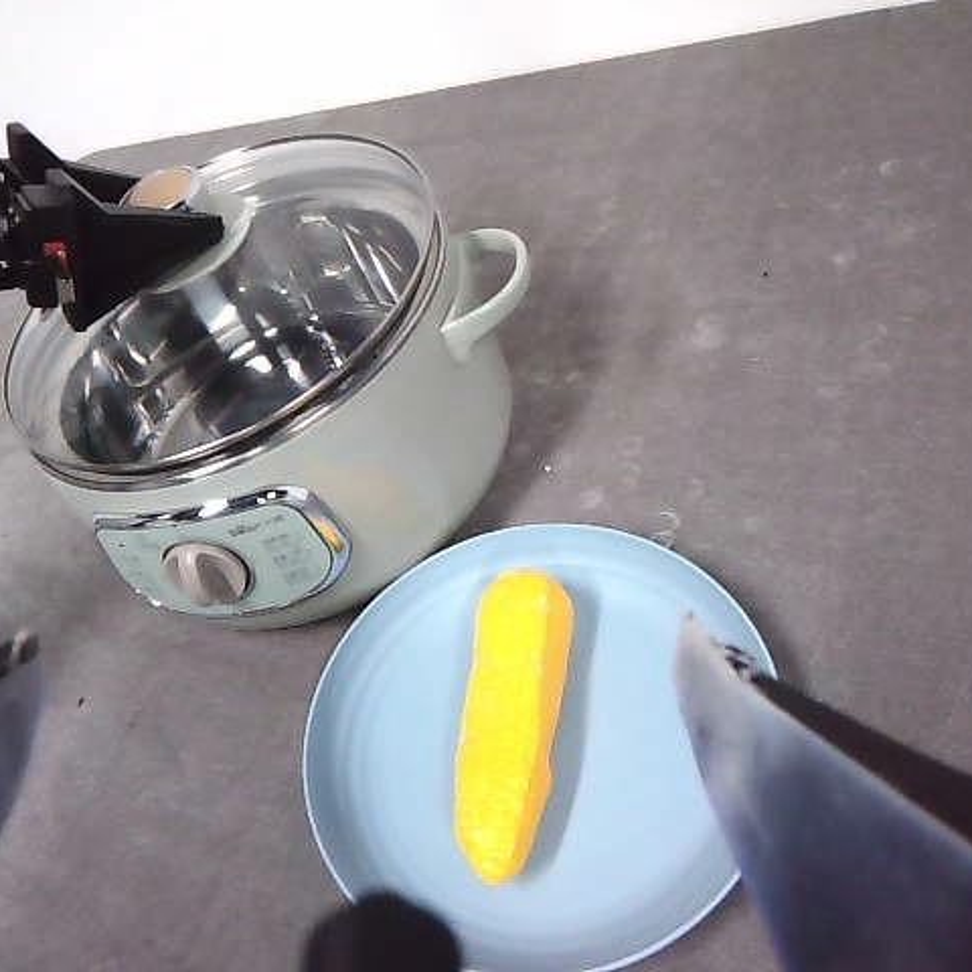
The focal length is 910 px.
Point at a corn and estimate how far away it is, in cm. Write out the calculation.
Pixel: (515, 721)
Edges: (490, 884), (531, 570)
Span in the image = √((531 − 490)² + (884 − 570)²) = 317 px
True span ≈ 12.9 cm
Depth = focal length × true span / span in the image = 910 × 12.9 / 317 = 37.0 cm
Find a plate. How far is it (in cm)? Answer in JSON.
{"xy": [373, 780], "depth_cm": 40.5}
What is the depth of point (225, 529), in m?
0.40
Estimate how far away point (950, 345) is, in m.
0.45
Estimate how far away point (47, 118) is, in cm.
105.5
